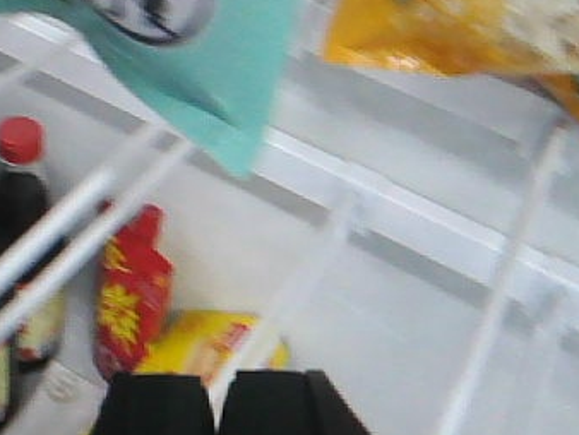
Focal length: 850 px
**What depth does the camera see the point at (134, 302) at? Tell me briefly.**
Approximately 638 mm.

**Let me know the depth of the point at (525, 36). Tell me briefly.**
That's 355 mm.

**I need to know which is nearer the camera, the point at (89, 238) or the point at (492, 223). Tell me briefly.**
It looks like the point at (89, 238) is nearer.

